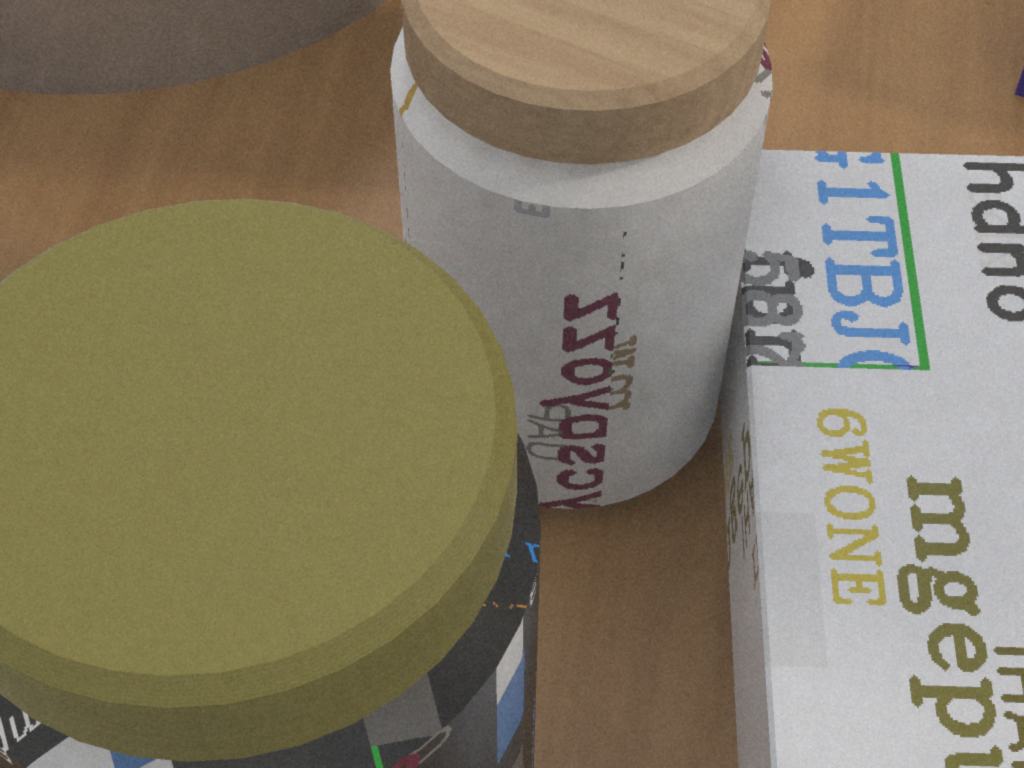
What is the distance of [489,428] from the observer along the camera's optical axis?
0.155 m

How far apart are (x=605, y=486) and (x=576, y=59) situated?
0.099 meters

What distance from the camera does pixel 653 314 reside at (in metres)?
0.276

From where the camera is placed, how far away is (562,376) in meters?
0.286

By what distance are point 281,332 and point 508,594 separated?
0.034 meters

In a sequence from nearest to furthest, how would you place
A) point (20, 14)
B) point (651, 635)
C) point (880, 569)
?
point (880, 569), point (651, 635), point (20, 14)

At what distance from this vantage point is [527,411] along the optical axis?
0.972 ft

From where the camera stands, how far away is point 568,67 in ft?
0.791

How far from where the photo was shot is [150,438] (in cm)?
15.4

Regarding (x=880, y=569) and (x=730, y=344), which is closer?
(x=880, y=569)

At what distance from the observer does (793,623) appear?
0.268m

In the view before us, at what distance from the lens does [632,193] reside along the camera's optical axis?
0.252 metres

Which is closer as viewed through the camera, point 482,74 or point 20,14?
point 482,74

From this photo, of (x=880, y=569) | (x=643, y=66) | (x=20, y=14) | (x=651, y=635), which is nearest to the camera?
(x=643, y=66)

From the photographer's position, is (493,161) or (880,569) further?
(880,569)

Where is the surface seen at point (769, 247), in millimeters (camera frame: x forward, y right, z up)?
(315, 49, 26)

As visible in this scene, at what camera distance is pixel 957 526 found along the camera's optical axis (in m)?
0.278

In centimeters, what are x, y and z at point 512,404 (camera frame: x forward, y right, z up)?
(15.8, 0.0, -0.2)

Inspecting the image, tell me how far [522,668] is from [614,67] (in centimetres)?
10.2

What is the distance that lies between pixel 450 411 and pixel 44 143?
25.9 cm

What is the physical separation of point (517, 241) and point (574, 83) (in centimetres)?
3.1

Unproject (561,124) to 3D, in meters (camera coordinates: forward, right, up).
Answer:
(0.241, 0.007, 0.038)
